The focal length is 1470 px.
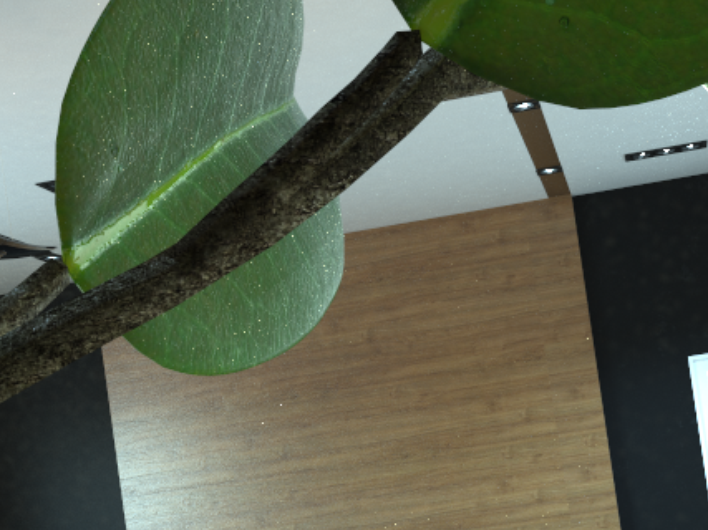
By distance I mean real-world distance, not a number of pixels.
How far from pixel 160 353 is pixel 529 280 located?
12.6 metres

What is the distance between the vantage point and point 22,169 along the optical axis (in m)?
9.68

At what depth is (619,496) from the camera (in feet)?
41.1

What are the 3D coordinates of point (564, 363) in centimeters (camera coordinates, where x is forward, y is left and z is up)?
(1269, -183, -85)

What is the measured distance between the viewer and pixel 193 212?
41 cm

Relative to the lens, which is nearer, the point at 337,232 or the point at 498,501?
the point at 337,232

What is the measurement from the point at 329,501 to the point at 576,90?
1281 cm

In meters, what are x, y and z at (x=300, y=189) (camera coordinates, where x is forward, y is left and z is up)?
(0.35, 0.01, 0.02)

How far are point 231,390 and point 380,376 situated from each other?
137 centimetres

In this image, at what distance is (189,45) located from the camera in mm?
399

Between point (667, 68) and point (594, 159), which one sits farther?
point (594, 159)

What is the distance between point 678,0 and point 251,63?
16cm

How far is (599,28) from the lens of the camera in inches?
13.0

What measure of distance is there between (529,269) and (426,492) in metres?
2.16

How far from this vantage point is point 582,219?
42.4 ft

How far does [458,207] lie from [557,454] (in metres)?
2.30

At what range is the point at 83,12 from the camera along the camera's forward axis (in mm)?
7085

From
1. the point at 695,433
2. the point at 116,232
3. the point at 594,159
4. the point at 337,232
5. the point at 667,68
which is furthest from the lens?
the point at 695,433

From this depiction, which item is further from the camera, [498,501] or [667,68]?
[498,501]

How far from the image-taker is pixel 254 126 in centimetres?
46

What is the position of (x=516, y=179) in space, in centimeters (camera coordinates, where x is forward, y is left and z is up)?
(1199, -132, 68)

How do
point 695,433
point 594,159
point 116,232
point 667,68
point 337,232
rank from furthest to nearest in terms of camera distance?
point 695,433
point 594,159
point 337,232
point 116,232
point 667,68

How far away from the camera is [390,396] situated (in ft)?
42.6
